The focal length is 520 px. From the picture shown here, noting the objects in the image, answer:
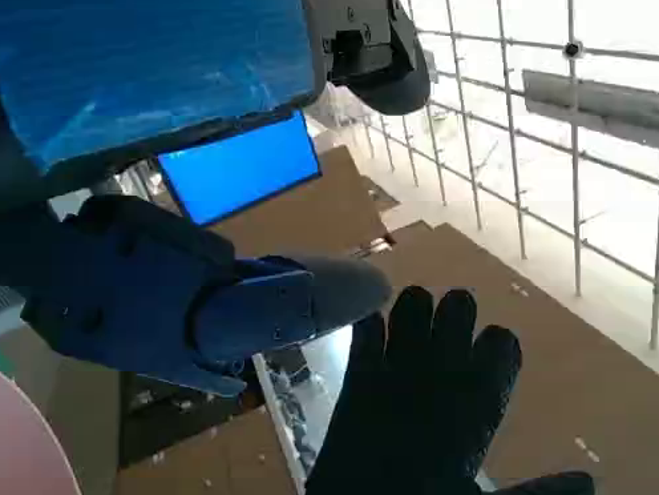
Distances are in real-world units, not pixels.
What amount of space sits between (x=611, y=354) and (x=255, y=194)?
1.939 metres

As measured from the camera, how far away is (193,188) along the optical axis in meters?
1.174

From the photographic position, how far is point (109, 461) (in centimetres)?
252.3

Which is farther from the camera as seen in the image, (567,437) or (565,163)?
(565,163)

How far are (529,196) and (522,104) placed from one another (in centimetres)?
61.7

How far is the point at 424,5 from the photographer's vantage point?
392.1 cm

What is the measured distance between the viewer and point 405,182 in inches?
194.48

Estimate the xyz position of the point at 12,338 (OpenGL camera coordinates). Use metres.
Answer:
(-1.296, -0.372, -2.105)

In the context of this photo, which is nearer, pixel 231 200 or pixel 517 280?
pixel 231 200

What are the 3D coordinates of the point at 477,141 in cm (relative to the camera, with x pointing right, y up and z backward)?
(109.7, 78.3, -386.3)

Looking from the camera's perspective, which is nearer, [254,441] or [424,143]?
[254,441]

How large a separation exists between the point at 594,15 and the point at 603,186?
911 millimetres

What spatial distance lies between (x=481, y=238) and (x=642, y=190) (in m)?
1.282

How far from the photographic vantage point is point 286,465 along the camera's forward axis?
245.2 centimetres

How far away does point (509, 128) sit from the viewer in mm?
3435

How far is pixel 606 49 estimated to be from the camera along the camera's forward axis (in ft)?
8.305

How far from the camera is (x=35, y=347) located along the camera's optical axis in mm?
2263
